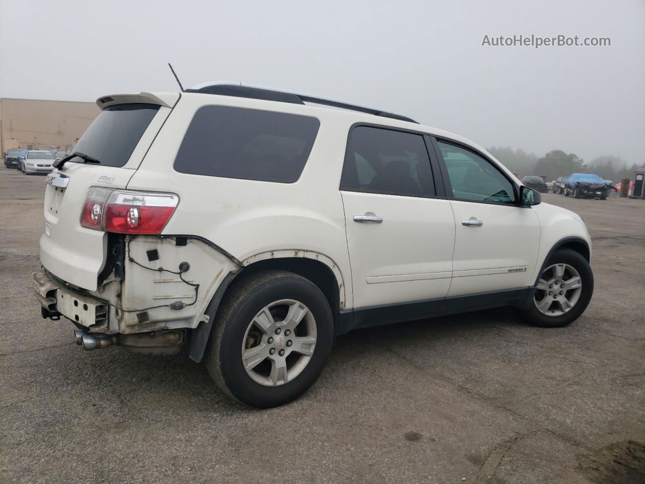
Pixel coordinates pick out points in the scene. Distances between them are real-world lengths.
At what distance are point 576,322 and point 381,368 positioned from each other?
2.55 metres

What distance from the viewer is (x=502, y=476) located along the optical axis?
98.0 inches

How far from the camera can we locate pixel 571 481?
2.46 metres

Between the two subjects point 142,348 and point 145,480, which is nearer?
point 145,480

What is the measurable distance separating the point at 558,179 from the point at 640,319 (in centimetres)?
4028

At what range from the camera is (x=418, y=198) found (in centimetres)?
376

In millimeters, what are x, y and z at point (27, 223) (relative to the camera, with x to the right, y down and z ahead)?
(-6021, -376, 10445)

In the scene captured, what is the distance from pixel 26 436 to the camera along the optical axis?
2.65 metres

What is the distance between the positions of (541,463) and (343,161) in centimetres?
208

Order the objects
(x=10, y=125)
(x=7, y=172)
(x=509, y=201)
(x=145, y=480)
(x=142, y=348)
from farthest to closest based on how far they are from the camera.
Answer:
(x=10, y=125)
(x=7, y=172)
(x=509, y=201)
(x=142, y=348)
(x=145, y=480)

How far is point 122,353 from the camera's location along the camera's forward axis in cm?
381

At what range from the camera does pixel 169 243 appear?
2.66 m

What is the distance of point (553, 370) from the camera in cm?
386

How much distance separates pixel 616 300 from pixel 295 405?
4746 mm

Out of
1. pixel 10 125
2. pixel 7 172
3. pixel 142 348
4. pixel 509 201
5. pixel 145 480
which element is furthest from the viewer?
pixel 10 125

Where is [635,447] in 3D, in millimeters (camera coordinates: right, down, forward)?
(1706, 1121, 2783)

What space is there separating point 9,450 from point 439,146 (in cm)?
341

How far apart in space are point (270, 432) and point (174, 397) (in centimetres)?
72

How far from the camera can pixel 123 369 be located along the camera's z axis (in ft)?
11.6

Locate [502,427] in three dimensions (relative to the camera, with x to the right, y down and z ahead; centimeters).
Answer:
(105, 108, 296)

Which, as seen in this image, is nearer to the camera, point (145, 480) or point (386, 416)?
point (145, 480)

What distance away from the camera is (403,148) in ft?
12.6

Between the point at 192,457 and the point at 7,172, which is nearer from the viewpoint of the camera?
the point at 192,457
